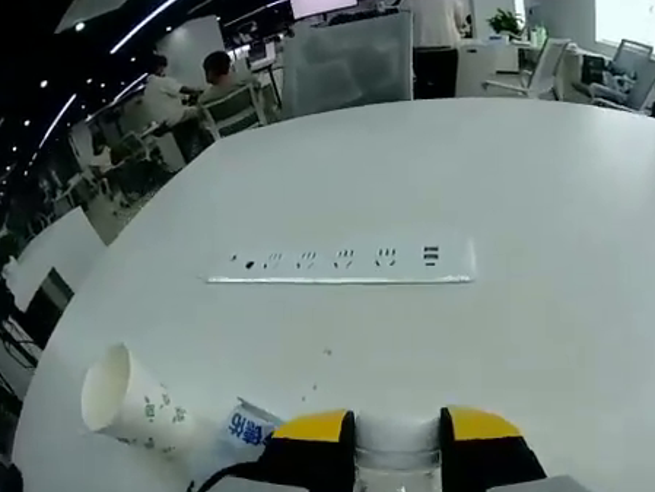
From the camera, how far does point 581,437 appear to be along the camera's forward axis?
11.6 centimetres

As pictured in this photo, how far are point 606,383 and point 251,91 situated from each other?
2.893 m

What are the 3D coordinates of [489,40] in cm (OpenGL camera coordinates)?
(134.2, 196.5, -210.5)

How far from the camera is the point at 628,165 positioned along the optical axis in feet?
0.987

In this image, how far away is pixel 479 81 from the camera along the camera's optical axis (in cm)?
220.6

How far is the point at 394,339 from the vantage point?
226 millimetres

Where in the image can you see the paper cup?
(132, 399)

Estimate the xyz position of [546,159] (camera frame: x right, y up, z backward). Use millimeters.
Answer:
(310, 136, -358)

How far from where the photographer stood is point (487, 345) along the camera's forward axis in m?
0.195

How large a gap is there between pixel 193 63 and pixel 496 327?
5726 millimetres

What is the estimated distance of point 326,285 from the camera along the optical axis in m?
0.294

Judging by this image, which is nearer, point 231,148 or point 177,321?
point 177,321

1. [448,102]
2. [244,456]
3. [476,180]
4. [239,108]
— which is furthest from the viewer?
[239,108]

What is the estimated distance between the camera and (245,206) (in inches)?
19.02

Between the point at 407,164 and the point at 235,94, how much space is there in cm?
250.4

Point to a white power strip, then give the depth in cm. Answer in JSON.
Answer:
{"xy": [343, 262], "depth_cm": 31.1}

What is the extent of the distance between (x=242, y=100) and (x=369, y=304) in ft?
8.905

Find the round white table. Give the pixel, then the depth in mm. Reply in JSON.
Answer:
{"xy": [600, 282], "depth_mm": 192}

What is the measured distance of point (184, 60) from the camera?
4183mm

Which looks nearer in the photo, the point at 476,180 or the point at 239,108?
the point at 476,180
